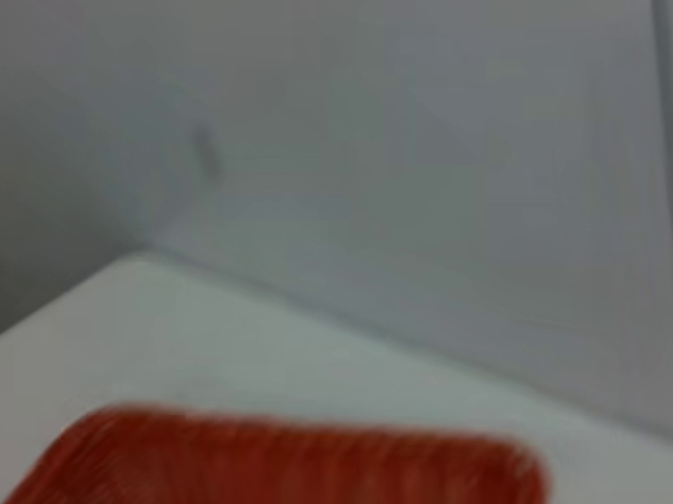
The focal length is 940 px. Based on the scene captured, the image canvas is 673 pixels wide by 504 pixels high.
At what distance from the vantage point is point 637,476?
597mm

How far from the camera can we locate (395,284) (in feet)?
2.418

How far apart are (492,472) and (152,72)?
1.471ft

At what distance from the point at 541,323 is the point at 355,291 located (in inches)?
7.14

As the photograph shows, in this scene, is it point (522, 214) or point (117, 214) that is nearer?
point (522, 214)

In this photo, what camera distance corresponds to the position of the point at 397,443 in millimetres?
545

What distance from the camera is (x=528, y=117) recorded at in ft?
1.815

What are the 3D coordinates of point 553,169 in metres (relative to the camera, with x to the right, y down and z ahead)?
(0.131, -0.050, 0.563)

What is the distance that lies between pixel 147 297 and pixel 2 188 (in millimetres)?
317

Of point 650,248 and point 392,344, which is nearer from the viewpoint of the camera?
point 650,248

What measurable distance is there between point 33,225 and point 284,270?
1.437ft

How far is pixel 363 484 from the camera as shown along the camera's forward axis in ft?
1.823

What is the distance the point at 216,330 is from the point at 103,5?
0.947 ft

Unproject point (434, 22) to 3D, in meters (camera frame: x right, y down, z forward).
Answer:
(0.059, -0.137, 0.561)

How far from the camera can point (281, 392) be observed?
750 mm

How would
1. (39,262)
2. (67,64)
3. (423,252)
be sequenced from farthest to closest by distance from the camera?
1. (39,262)
2. (67,64)
3. (423,252)

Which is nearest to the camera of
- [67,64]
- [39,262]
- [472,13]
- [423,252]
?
[472,13]

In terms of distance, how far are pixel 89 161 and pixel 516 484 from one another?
1.960 feet

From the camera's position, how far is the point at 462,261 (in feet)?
2.188

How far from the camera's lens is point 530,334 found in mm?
663

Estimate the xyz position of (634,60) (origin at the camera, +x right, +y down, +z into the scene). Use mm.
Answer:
(155, -100, 484)

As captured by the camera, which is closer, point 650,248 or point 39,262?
point 650,248

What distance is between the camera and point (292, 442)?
1.853 ft
